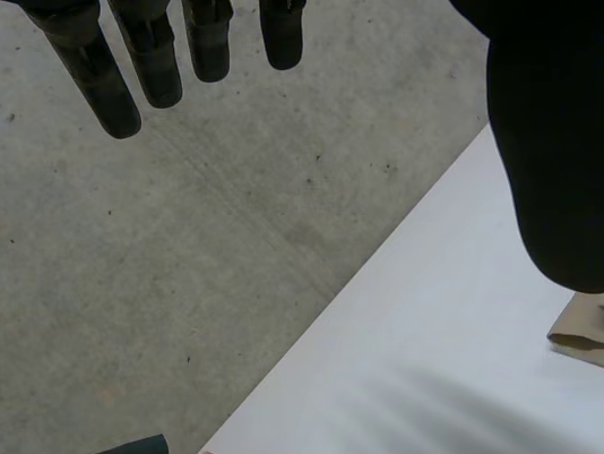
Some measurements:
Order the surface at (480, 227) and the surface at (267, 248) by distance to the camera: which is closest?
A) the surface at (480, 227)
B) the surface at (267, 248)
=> A)
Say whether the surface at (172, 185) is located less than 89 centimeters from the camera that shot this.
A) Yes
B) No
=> A)
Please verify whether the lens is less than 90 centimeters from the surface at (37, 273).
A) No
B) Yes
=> B)
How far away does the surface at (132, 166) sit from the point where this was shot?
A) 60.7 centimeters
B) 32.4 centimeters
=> A)
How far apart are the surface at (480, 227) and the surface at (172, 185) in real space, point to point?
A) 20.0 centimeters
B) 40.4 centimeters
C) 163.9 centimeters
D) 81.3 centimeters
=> B)
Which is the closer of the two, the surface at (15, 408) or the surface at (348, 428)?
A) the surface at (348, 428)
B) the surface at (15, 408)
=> A)
